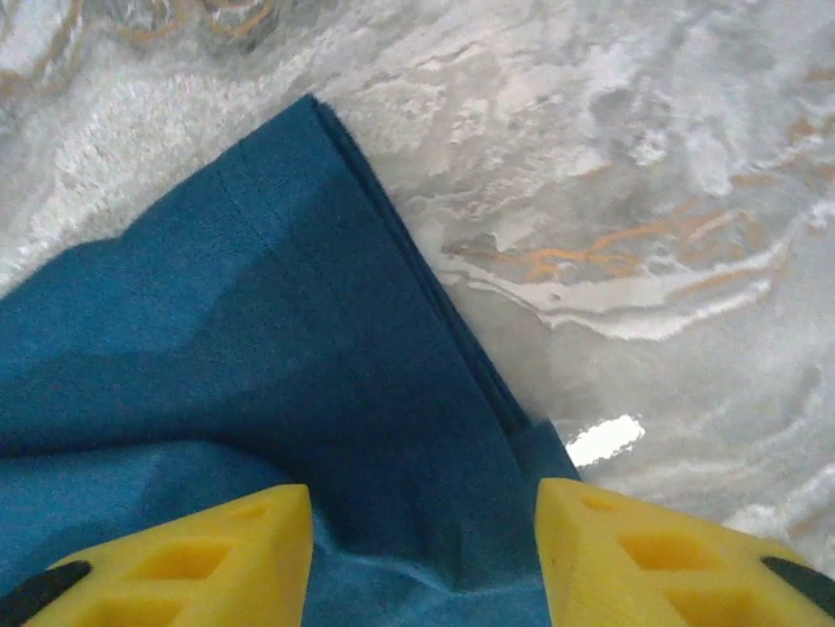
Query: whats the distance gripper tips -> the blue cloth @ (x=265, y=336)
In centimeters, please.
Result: Measured from the fingertips, the blue cloth is 5.9 cm away.
